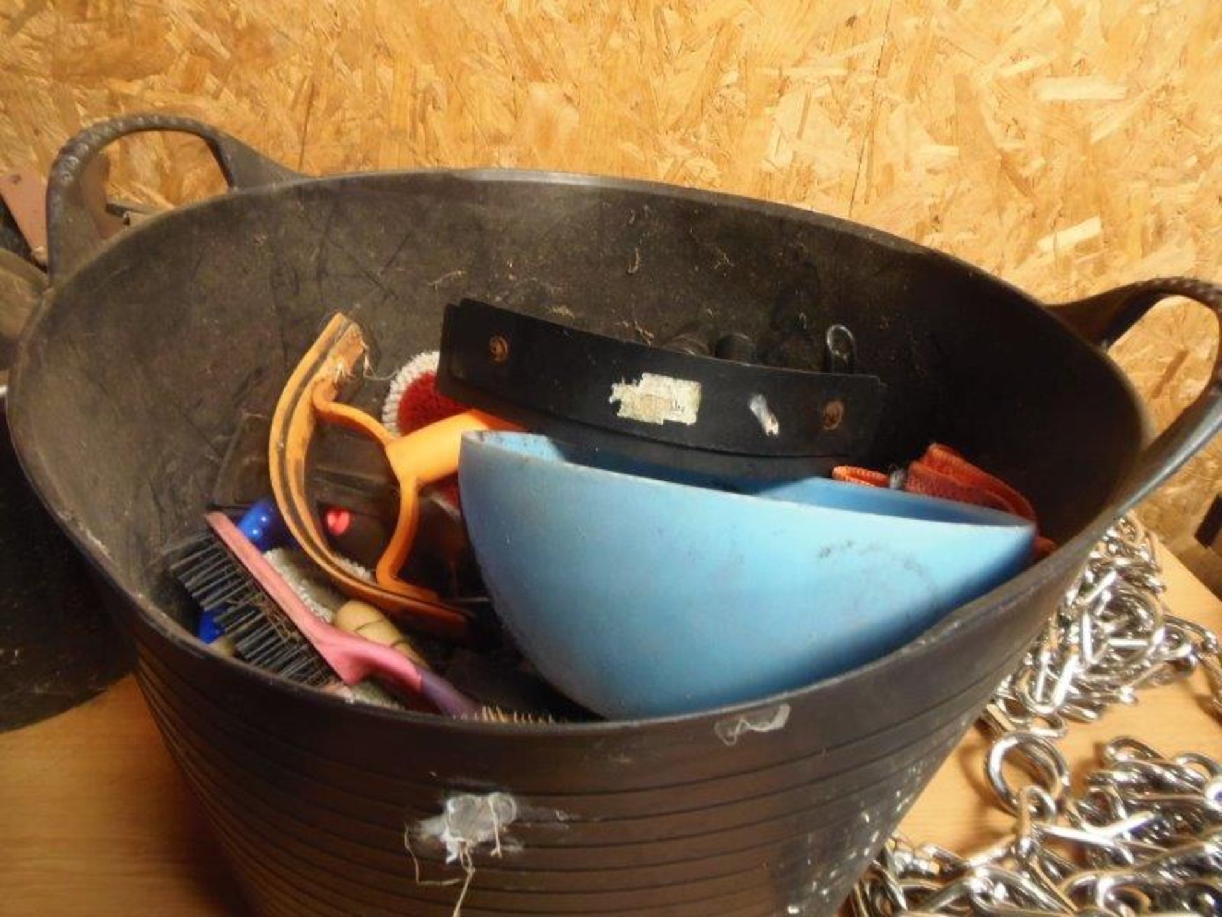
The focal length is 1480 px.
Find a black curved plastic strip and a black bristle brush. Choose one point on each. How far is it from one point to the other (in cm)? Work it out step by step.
Black curved plastic strip: at (650, 395), depth ≈ 57.2 cm
Black bristle brush: at (292, 623), depth ≈ 60.3 cm
Offset in the image plane ≈ 17.2 cm
Depth offset = 60.3 − 57.2 = 3.1 cm
Total distance = √(offset in the image plane² + depth offset²) = √(17.2² + 3.1²) = 17.5 cm
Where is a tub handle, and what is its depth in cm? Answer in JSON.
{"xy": [91, 141], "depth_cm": 59.7}
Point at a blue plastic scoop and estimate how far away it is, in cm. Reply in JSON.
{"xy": [713, 575], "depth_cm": 51.0}
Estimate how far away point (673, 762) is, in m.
0.447
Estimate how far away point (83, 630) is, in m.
0.693
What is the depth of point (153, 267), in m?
0.621
